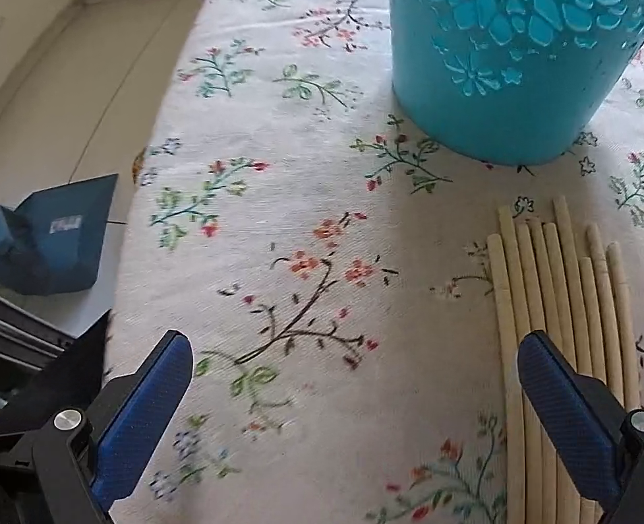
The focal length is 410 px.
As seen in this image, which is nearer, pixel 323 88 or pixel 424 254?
pixel 424 254

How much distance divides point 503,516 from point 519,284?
0.08 m

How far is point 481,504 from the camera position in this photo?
0.10 meters

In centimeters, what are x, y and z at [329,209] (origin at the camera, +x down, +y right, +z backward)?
(-2.0, 0.3, -15.5)

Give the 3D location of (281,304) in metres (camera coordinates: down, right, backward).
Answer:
(0.015, -0.014, -0.140)

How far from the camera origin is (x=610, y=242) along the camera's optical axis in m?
0.14

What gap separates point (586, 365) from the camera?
0.385 feet

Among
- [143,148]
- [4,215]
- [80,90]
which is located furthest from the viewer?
[80,90]

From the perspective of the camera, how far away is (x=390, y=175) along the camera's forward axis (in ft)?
0.53

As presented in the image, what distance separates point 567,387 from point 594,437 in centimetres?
1.7

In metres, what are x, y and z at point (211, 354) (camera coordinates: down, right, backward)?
(0.032, -0.038, -0.134)

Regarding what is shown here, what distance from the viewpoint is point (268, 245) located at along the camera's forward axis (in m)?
0.15

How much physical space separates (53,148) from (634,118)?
104.1 cm

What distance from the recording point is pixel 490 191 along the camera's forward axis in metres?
0.15

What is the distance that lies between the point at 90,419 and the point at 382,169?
0.14 meters

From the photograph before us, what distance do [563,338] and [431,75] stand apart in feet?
0.36

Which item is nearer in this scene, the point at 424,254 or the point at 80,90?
the point at 424,254

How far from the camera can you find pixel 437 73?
13.5cm

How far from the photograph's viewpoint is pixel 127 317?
140 millimetres

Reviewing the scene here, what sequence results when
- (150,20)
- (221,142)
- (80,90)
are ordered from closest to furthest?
1. (221,142)
2. (80,90)
3. (150,20)

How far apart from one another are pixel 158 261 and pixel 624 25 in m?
0.18

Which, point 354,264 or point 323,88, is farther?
point 323,88

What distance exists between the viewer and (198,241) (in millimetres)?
152
